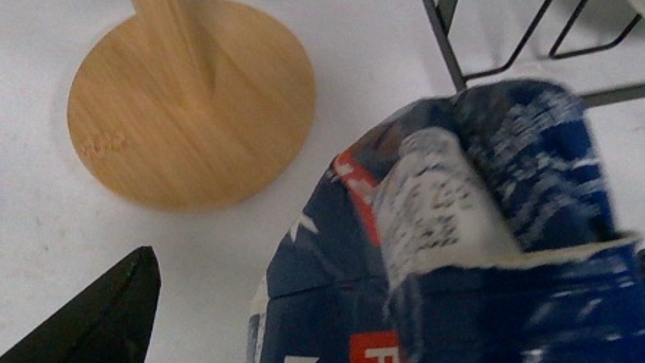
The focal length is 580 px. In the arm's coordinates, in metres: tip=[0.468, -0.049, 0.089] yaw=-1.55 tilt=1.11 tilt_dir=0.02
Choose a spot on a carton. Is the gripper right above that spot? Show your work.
Carton: pixel (504, 281)
Spot straight below the gripper: (381, 253)
Error right in the picture ≈ 0.007 m
Error up in the picture ≈ -0.020 m
Picture right, in the arm's axes = (cos(yaw), sin(yaw)) = (cos(-1.55), sin(-1.55)) = (0.021, -1.000)
Picture up, in the arm's axes = (-sin(yaw), cos(yaw)) = (1.000, 0.021)
Move = error right × picture right + error up × picture up = 0.007 × (0.021, -1.000) + (-0.020) × (1.000, 0.021) = (-0.020, -0.007) m
Target = tip + move = (0.468, -0.049) + (-0.020, -0.007) = (0.448, -0.056) m
Length of the move = √((-0.020)² + (-0.007)²) = 0.021 m
Lined up (within 0.02 m)? 0.021 ≥ 0.02, so no
